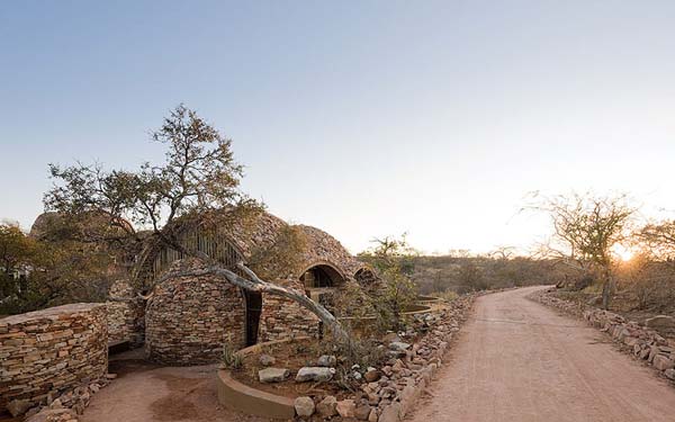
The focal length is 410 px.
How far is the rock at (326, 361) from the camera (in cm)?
702.3
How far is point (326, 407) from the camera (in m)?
5.56
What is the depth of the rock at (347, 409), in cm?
543.2
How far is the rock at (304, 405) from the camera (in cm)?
564.5
